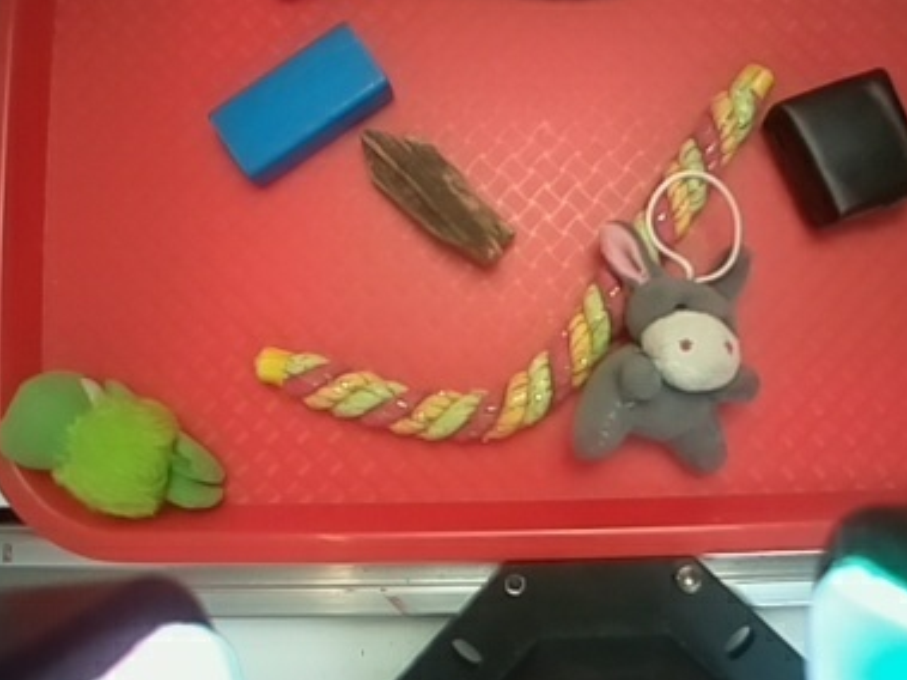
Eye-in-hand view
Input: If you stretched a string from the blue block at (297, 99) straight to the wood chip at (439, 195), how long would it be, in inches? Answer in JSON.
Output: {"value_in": 2.4}
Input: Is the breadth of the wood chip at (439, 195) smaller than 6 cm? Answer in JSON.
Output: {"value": true}
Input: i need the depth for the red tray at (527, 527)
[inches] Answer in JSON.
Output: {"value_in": 10.8}
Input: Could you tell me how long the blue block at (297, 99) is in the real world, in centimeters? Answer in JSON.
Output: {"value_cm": 6.2}
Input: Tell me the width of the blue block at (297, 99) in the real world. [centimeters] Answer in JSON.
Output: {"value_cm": 3.1}
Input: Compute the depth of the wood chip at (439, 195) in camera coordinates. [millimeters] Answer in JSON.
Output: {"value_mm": 277}
